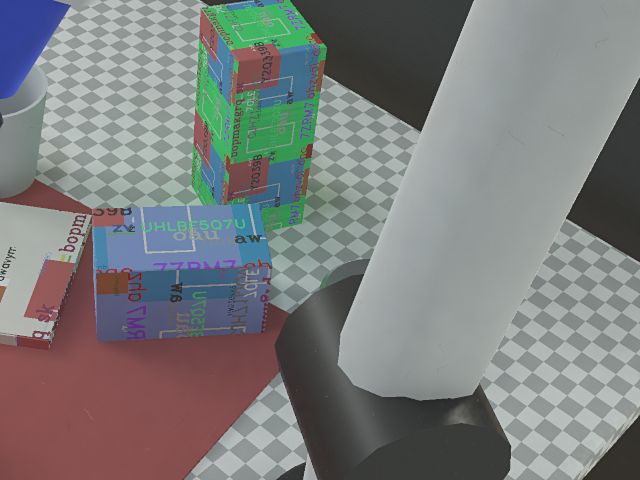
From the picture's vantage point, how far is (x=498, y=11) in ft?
1.558

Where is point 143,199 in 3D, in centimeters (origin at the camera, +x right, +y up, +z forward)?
(-14.9, 3.4, 99.6)

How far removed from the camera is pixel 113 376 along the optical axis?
84.8 cm

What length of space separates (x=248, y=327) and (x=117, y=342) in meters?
0.098

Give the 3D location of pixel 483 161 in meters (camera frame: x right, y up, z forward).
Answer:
(0.070, 0.033, 0.503)

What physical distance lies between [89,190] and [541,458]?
433 millimetres

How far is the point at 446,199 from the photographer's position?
1.714 ft

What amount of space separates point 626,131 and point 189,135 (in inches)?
15.12

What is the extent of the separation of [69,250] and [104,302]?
9.6 centimetres

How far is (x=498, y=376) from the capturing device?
89.5cm

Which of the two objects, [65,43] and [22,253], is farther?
[65,43]

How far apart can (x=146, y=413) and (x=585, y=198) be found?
0.464 m

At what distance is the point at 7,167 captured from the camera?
947 millimetres

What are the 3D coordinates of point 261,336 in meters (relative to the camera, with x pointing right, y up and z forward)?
(-0.044, -0.073, 0.893)

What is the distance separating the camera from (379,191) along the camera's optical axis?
3.414 ft

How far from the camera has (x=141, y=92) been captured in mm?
1107

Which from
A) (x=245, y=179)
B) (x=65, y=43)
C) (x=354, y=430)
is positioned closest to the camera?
(x=354, y=430)

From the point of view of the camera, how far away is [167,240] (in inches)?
33.60

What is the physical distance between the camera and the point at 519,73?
47.6 cm

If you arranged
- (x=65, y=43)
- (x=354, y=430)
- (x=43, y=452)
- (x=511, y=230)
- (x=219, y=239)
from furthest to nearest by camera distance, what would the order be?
(x=65, y=43) > (x=219, y=239) > (x=43, y=452) > (x=354, y=430) > (x=511, y=230)

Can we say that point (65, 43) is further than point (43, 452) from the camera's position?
Yes

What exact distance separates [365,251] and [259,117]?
0.517ft

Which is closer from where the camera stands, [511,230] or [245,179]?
[511,230]
